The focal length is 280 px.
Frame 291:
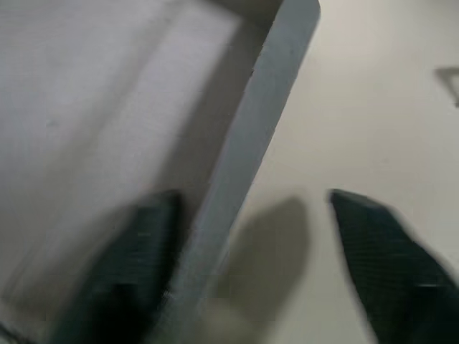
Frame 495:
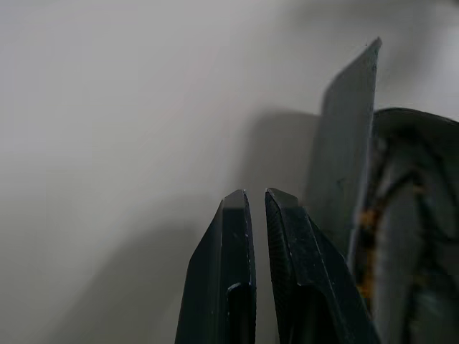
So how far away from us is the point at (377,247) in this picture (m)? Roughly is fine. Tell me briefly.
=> Looks like 0.13 m.
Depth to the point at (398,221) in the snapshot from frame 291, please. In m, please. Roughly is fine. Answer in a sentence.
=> It's roughly 0.07 m from the lens.
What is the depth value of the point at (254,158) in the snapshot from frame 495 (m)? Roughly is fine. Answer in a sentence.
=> Its depth is about 0.15 m.
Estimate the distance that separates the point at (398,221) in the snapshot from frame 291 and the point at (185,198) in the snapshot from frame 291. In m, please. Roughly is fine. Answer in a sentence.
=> I'd say 0.07 m.
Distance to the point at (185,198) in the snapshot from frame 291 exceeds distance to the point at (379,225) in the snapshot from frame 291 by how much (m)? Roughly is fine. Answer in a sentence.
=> My estimate is 0.03 m.
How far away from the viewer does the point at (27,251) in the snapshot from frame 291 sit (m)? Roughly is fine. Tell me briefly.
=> 0.09 m from the camera.
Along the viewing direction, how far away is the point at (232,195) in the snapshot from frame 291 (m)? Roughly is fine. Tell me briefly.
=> 0.09 m, roughly.
